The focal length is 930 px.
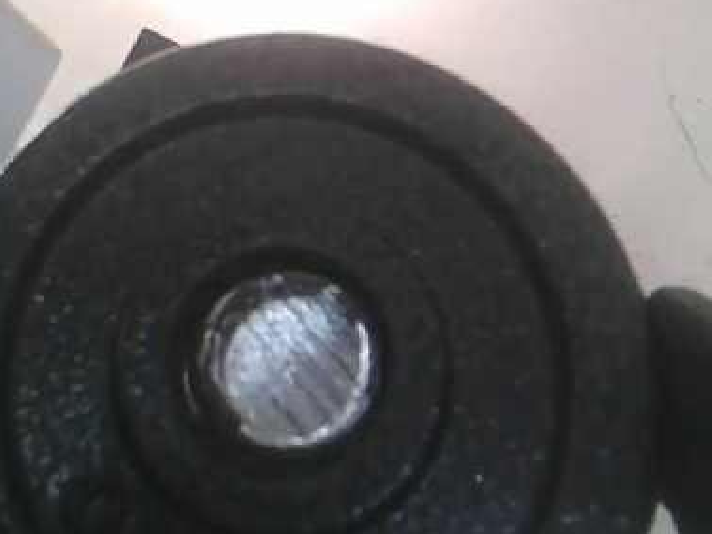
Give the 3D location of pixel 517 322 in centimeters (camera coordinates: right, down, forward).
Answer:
(1.7, 0.6, 10.4)

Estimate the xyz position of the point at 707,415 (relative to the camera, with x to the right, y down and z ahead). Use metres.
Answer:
(0.034, 0.014, 0.100)

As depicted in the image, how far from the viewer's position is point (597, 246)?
0.10m

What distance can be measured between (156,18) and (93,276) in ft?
1.66

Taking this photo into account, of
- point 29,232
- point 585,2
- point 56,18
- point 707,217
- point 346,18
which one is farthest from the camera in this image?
point 56,18

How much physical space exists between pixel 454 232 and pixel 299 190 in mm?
18

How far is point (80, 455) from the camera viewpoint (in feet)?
0.31

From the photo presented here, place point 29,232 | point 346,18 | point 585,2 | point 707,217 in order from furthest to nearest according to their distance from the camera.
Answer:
point 346,18 → point 585,2 → point 707,217 → point 29,232

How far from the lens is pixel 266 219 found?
0.332 feet

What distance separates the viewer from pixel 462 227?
10.4cm

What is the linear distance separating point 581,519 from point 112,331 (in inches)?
2.01

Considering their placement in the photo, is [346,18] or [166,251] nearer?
[166,251]

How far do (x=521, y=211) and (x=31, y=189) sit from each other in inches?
2.09

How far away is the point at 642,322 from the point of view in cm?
10.6

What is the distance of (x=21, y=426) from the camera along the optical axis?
0.10 meters

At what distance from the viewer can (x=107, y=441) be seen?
96 mm

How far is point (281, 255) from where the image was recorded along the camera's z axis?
0.10 m

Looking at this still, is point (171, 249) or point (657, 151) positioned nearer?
point (171, 249)

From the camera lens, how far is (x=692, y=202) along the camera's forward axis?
0.29 m

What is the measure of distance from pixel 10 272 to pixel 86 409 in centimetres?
1.6

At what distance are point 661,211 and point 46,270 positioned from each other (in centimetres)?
23.4

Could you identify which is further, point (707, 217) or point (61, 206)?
point (707, 217)

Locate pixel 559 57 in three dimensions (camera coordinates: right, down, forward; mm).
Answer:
(71, -74, 335)
